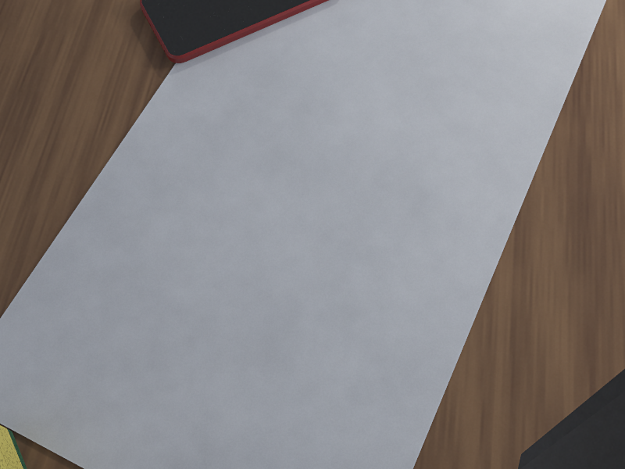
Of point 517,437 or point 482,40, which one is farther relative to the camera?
point 482,40

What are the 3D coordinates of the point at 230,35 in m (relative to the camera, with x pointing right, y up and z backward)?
(-0.063, 0.154, -0.578)

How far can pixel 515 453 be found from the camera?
443 millimetres

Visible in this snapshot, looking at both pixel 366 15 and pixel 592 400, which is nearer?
pixel 592 400

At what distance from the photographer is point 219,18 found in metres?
0.585

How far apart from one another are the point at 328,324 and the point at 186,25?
0.266 m

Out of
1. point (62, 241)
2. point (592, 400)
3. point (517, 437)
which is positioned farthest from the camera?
point (62, 241)

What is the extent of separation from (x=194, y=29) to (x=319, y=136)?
0.136m

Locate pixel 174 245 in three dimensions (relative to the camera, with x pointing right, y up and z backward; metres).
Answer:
(-0.094, -0.008, -0.510)

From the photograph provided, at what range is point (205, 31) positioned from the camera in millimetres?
580

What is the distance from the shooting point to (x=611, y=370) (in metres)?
0.462

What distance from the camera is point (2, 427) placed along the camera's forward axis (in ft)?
1.468

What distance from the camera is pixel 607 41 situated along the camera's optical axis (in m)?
0.571

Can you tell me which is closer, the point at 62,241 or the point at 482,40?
the point at 62,241

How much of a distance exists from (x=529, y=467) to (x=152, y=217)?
0.305 metres

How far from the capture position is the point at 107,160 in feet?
1.787

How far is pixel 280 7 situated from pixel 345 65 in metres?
0.073

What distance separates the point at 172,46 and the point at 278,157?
0.420 ft

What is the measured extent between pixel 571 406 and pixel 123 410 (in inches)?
10.78

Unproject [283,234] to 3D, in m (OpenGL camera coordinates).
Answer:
(-0.019, 0.000, -0.510)

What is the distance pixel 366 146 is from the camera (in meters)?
0.538

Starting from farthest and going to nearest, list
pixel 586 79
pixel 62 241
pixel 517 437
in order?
pixel 586 79, pixel 62 241, pixel 517 437

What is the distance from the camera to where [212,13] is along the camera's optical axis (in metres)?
0.588
